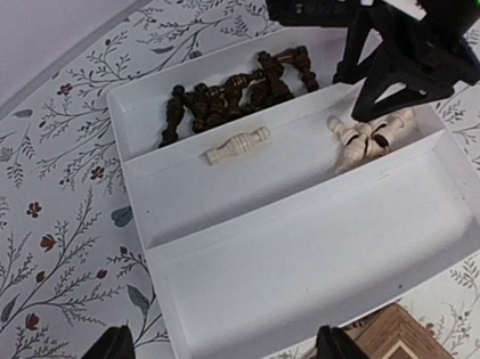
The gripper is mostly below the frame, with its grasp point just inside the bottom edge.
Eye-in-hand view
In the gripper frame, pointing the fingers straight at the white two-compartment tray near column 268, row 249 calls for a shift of 3.4 centimeters to the right and 11.0 centimeters down.
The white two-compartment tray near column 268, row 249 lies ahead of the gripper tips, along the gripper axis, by 17.2 centimeters.
